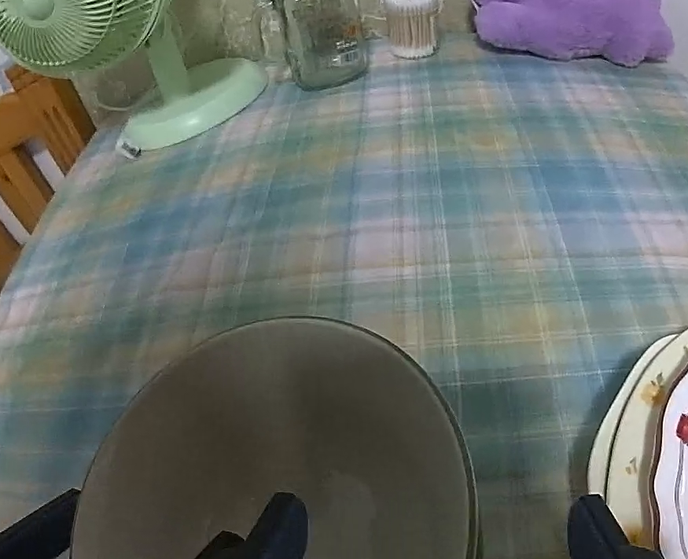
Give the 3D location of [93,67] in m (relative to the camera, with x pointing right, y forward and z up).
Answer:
(-0.244, 0.389, 0.211)

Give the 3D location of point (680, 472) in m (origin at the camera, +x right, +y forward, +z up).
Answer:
(0.121, 0.134, -0.066)

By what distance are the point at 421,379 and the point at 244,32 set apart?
0.57 m

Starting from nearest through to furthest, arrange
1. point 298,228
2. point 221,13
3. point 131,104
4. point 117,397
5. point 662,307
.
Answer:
point 662,307, point 117,397, point 298,228, point 221,13, point 131,104

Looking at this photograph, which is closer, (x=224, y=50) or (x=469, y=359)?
(x=469, y=359)

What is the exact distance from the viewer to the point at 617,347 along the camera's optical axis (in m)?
0.22

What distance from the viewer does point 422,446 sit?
114 mm

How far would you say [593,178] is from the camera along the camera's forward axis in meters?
0.31

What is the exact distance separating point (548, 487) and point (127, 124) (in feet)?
1.77

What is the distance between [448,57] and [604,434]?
442 mm

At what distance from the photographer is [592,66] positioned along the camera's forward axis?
0.44 m

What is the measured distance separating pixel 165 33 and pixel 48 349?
0.33m

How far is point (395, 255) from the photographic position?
29.5 centimetres

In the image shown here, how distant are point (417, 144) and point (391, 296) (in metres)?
0.15

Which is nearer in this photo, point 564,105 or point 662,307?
point 662,307

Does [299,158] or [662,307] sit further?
[299,158]

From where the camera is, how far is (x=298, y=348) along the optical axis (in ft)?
0.48

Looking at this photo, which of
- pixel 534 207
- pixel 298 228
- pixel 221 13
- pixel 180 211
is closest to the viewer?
pixel 534 207

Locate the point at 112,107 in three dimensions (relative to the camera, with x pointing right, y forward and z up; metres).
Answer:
(-0.341, 0.618, 0.261)

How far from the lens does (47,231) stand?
1.403ft

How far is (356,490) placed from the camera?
0.446 feet

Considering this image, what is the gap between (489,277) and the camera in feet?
0.89

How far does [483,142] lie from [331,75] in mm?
183
